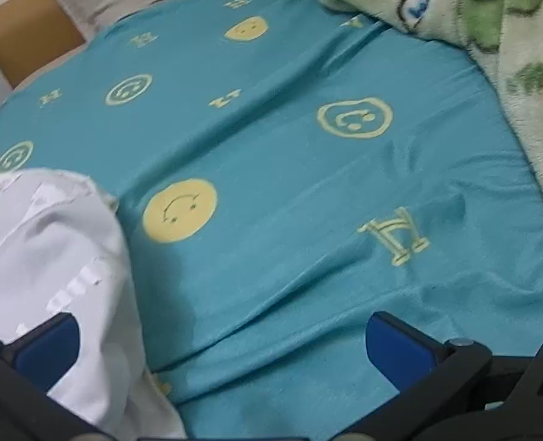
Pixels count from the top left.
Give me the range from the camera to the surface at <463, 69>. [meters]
0.421 m.

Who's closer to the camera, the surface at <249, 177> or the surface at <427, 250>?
The surface at <427, 250>.

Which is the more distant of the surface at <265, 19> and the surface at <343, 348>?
The surface at <265, 19>.

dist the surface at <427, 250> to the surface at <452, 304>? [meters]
0.049 m.

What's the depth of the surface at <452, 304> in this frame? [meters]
0.255 m.

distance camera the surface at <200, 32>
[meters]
0.692 m.

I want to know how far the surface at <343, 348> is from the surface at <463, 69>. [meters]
0.329 m.

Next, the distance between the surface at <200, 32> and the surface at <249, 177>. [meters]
0.419 m.

